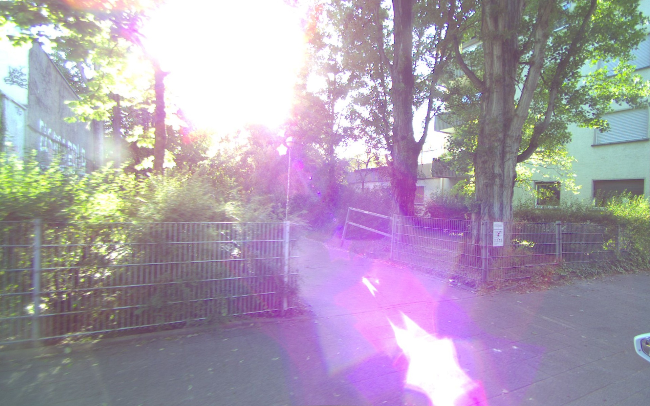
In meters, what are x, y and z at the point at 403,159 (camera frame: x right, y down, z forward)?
(2.42, -1.42, 10.62)

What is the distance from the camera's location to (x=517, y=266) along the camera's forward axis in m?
6.68

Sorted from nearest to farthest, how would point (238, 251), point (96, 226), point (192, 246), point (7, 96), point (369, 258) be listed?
point (96, 226) < point (192, 246) < point (238, 251) < point (369, 258) < point (7, 96)

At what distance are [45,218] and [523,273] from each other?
7.31 metres

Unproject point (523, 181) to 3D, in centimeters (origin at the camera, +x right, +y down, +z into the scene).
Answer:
(831, -100, 1416)

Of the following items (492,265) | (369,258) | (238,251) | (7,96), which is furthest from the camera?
(7,96)

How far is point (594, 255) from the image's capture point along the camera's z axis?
7.78 meters

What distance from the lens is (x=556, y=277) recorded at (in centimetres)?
658

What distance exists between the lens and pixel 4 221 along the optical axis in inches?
119

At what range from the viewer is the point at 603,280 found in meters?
6.69

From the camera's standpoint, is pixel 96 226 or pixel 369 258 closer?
pixel 96 226

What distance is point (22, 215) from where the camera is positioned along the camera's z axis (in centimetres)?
292

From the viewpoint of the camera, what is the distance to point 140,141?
26.5ft

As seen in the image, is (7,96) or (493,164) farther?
(7,96)

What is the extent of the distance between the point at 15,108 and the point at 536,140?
775 inches

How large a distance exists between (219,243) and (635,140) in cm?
1658

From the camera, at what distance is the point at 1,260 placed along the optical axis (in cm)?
284

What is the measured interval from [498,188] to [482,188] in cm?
33

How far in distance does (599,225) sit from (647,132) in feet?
27.6

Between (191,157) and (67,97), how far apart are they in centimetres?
4155

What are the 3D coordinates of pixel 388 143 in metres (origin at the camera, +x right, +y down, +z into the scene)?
(2.05, -2.02, 11.28)

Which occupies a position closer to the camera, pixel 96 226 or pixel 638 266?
pixel 96 226

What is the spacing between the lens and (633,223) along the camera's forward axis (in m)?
8.68
